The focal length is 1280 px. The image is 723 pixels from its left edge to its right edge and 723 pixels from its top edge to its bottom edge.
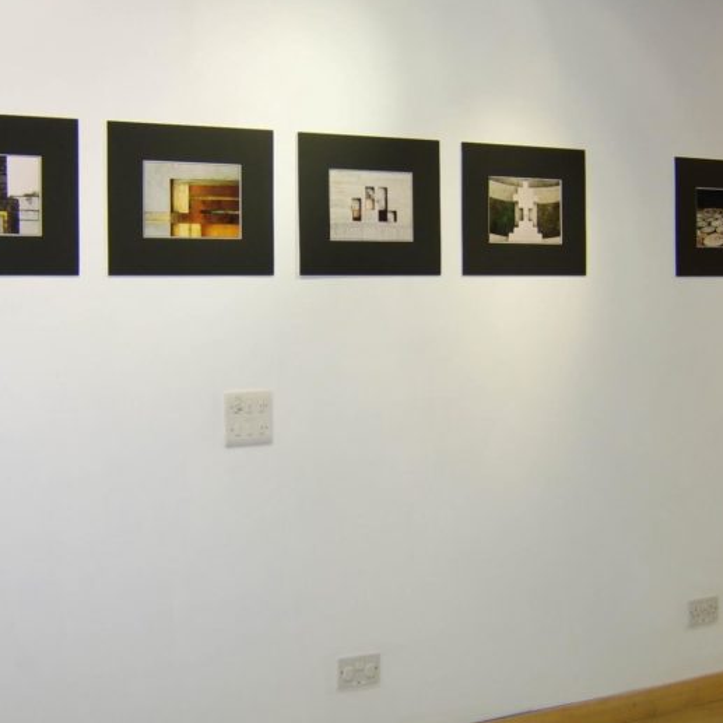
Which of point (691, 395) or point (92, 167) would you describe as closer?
point (92, 167)

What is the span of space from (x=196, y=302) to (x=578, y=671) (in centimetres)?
194

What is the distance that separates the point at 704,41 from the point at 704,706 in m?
2.48

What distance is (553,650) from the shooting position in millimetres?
4478

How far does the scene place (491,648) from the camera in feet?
14.2

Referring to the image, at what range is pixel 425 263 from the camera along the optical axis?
413 cm

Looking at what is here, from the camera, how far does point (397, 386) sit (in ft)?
13.5

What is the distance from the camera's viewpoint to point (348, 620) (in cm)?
403

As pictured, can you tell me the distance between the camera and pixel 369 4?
3.99 metres

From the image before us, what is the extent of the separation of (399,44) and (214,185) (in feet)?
2.65

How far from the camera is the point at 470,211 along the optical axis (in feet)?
13.8

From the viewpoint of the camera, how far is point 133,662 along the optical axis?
3658 mm

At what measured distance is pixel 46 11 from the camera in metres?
3.46

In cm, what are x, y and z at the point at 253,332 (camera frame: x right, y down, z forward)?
(-32, -9, 383)

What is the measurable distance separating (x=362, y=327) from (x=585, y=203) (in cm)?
102

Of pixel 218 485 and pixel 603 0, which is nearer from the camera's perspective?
pixel 218 485

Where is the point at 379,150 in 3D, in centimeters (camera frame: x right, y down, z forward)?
(6, -66, 401)

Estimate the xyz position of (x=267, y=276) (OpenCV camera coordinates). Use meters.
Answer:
(-0.28, -0.26, 3.85)

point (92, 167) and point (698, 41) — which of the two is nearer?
point (92, 167)

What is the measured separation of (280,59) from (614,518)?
2019 millimetres

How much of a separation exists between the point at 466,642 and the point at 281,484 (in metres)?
0.89
